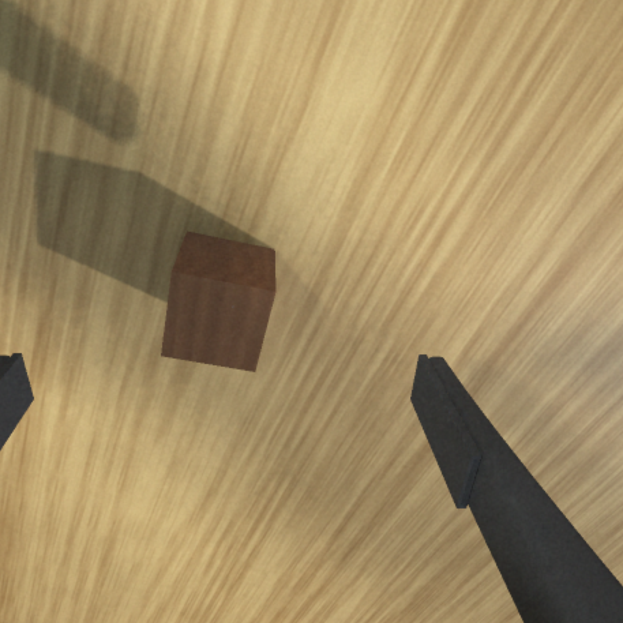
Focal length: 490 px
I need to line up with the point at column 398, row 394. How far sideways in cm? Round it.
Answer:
That's 7 cm to the right.
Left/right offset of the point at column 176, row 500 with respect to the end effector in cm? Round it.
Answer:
That's 4 cm to the left.
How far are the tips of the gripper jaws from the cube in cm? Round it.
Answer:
3 cm away.
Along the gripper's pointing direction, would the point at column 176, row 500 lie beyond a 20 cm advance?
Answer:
No.
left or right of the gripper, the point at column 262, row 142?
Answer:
Right, judging by the image.
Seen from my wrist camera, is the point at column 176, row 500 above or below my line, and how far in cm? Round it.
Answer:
Estimate: 13 cm down.
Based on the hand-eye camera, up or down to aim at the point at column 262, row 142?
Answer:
Needs to go up.
